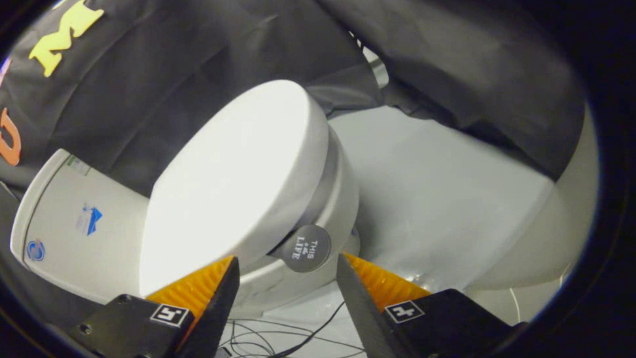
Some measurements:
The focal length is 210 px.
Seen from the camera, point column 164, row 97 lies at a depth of 683 millimetres.
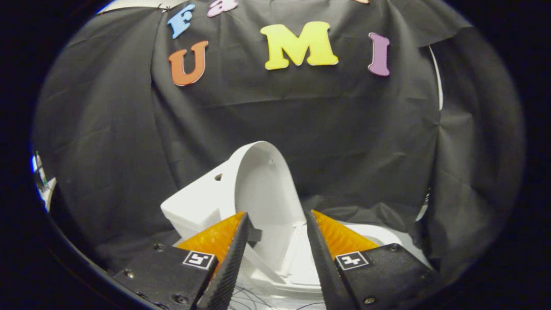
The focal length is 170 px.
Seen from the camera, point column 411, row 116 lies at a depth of 757 millimetres.
